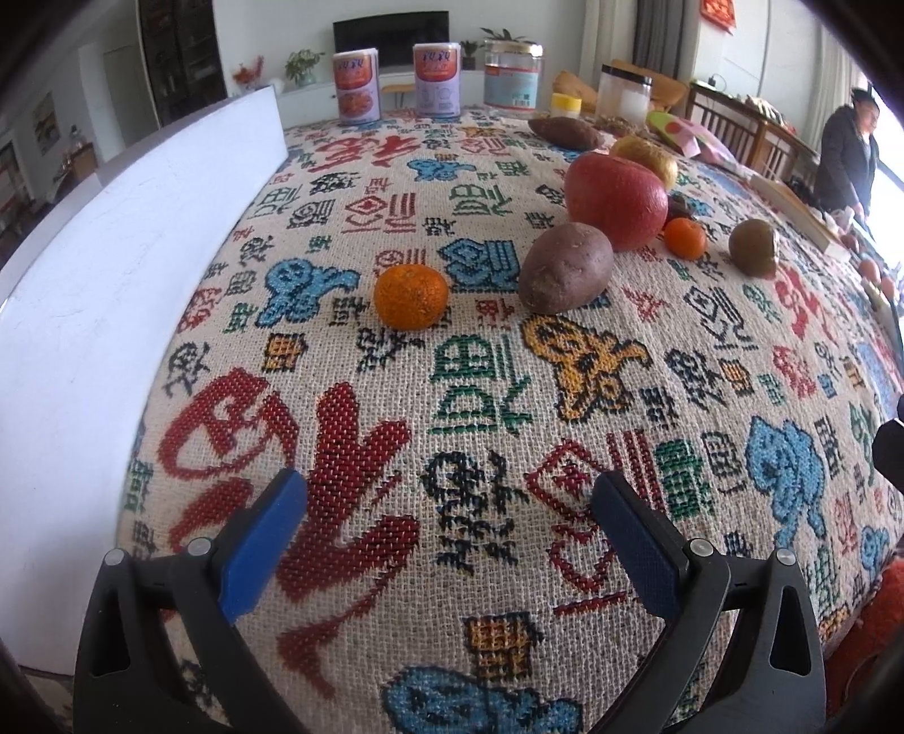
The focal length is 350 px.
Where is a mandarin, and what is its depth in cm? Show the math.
Location: (411, 295)
Edges: (379, 319), (441, 273)
Size in pixels = √((441 - 379)² + (319 - 273)²) = 77 px
Actual size ≈ 3.3 cm
Distance = focal length · actual size / size in pixels = 350 · 3.3 / 77 = 15.0 cm
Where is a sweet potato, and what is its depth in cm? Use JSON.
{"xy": [564, 267], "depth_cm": 13.3}
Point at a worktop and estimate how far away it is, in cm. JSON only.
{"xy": [509, 396], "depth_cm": 13.4}
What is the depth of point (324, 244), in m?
0.198
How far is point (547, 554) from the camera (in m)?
0.098
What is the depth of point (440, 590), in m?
0.093
